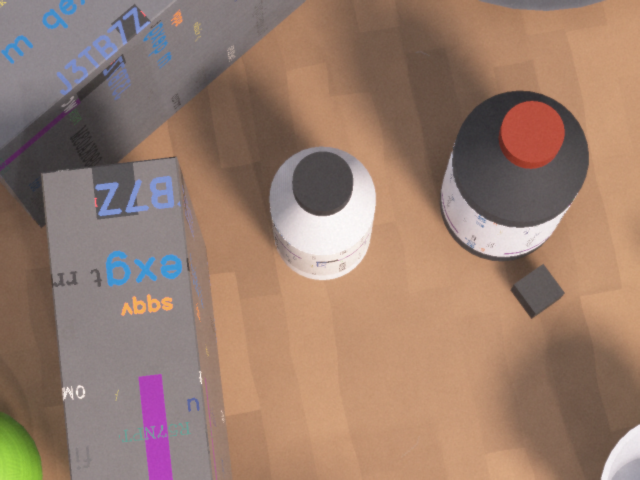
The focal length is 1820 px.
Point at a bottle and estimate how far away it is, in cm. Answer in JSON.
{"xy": [512, 174], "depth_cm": 88.2}
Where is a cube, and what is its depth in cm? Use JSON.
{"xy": [537, 291], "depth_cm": 98.7}
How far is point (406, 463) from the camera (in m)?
0.989
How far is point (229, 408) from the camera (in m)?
0.995
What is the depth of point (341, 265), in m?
0.975
